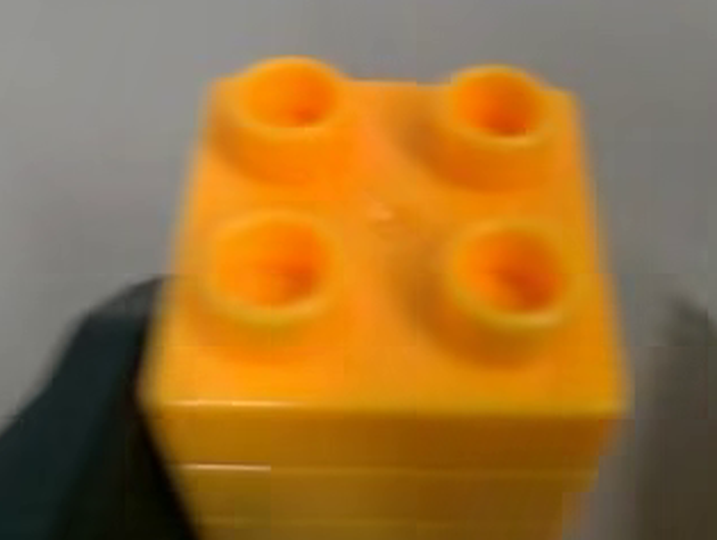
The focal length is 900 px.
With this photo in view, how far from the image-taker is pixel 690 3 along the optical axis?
140mm

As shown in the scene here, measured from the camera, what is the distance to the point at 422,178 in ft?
0.245

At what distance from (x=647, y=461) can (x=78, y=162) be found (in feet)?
0.263

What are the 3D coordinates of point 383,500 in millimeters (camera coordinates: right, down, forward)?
(2, 18, 72)

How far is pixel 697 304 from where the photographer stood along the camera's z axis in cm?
10.4

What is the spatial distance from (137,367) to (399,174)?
0.027 m

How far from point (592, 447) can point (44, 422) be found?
41mm

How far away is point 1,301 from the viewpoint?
10.7 centimetres

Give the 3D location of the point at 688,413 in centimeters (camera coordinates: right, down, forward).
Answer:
(3.6, 1.6, 9.6)

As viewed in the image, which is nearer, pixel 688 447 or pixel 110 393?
pixel 110 393

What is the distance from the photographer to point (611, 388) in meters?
0.063

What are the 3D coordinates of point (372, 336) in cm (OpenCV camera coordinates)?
(0.1, 0.5, 6.6)

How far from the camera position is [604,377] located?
6.4 centimetres

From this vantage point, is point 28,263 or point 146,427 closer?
point 146,427

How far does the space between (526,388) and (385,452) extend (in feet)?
0.038

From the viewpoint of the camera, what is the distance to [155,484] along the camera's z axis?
0.074 m

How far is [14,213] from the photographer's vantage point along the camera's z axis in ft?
0.378

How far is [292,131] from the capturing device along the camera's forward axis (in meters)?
0.073

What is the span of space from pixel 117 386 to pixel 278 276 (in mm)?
16
